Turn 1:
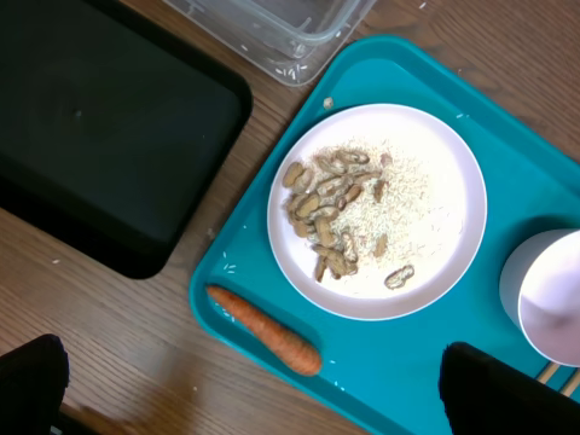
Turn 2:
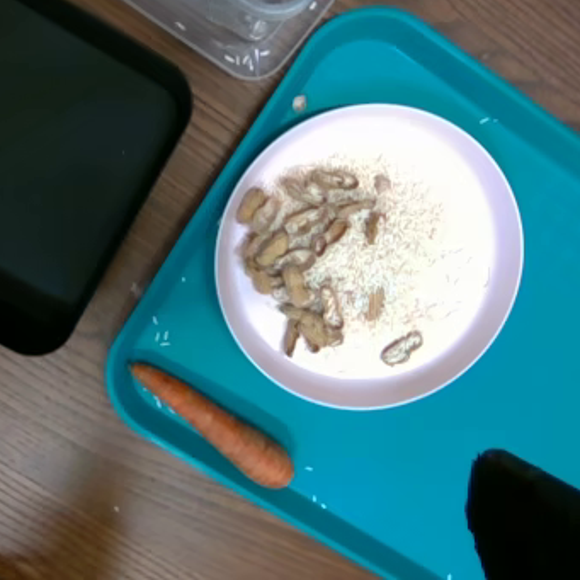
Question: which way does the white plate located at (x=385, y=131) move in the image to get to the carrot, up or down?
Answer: down

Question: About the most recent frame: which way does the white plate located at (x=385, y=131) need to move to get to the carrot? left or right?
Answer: left

